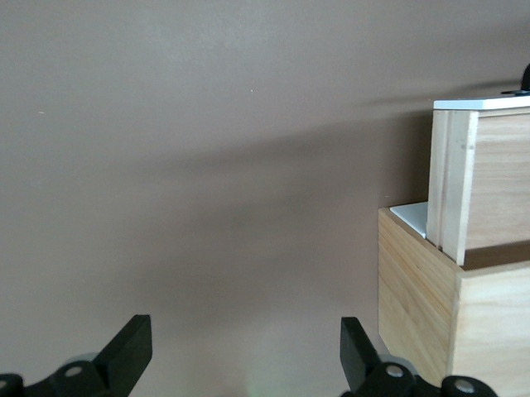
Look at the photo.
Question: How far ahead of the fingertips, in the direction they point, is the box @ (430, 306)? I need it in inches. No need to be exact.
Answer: 9

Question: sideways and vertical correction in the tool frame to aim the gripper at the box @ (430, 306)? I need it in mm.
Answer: right: 212; down: 87

